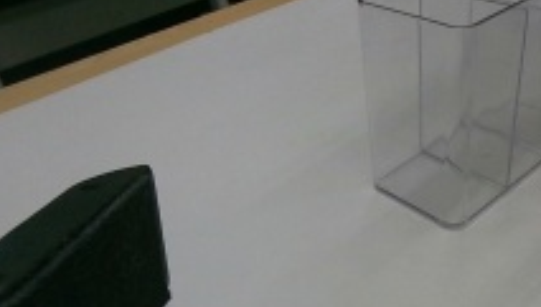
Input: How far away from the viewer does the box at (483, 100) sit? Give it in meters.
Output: Estimated at 0.227 meters.
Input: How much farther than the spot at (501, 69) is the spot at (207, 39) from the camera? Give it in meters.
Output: Around 0.299 meters deeper.
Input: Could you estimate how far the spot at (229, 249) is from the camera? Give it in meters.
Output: Somewhere near 0.282 meters.
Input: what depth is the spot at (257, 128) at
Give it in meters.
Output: About 0.380 meters.
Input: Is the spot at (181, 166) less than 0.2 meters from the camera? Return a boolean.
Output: false
